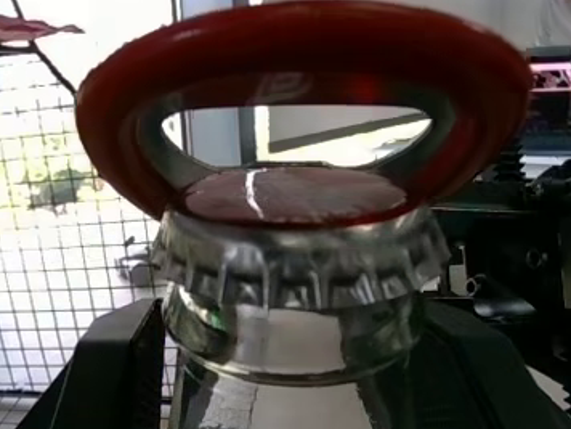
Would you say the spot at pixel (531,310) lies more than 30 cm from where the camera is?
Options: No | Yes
No
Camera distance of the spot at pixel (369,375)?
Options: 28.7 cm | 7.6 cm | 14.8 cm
7.6 cm
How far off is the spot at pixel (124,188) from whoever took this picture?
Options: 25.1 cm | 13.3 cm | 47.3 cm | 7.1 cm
7.1 cm
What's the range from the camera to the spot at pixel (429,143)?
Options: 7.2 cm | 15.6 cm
7.2 cm
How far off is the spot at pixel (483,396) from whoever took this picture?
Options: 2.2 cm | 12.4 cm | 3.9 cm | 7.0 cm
7.0 cm
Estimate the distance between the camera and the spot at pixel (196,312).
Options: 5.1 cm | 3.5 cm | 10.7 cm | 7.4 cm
7.4 cm
